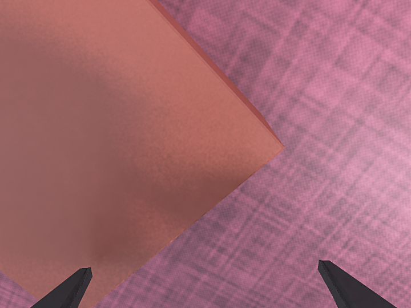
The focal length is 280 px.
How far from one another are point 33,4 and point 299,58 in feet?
0.41

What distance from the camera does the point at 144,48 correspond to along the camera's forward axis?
0.289 ft

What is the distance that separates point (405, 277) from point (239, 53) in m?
0.18

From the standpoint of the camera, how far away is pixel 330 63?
15.1 centimetres

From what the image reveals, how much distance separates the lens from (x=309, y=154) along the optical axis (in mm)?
167

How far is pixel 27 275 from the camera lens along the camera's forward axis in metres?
0.12

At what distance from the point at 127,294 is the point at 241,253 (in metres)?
0.09

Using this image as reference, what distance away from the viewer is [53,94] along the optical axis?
95 millimetres

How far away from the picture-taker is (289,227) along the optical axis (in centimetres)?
18.3

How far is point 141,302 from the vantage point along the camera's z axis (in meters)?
0.21

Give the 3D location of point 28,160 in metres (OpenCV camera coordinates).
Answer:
(-0.066, 0.002, 0.103)

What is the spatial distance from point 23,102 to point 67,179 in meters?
0.03

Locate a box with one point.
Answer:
(111,139)

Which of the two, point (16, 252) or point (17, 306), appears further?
point (17, 306)

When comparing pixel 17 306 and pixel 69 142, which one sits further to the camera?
pixel 17 306

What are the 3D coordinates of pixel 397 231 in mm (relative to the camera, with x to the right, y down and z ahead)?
(123, 49, 178)

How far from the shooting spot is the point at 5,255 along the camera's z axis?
0.385ft
